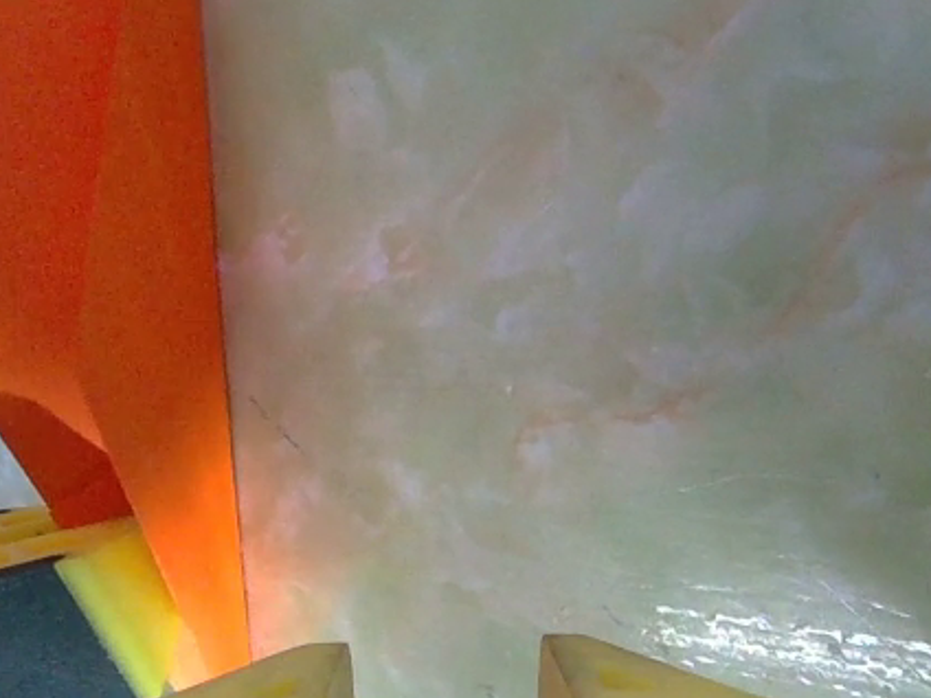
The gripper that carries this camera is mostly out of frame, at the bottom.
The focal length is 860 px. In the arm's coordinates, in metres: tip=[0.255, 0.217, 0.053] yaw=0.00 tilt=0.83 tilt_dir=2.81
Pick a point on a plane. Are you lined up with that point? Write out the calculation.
Plane: at (51, 214)
Where the gripper would land, going straight down: (653, 559)
Gap right in the picture ≈ -0.138 m
Gap up in the picture ≈ 0.049 m
Picture right, in the arm's axes = (cos(yaw), sin(yaw)) = (cos(0.00), sin(0.00)) = (1.000, 0.000)
Picture up, in the arm's axes = (-sin(yaw), cos(yaw)) = (0.000, 1.000)
Move = gap right × picture right + gap up × picture up = -0.138 × (1.000, 0.000) + 0.049 × (0.000, 1.000) = (-0.138, 0.049) m
New position = tip + move = (0.255, 0.217) + (-0.138, 0.049) = (0.117, 0.266) m
Length of the move = √((-0.138)² + 0.049²) = 0.146 m
Lined up (within 0.02 m)? 0.146 ≥ 0.02, so no
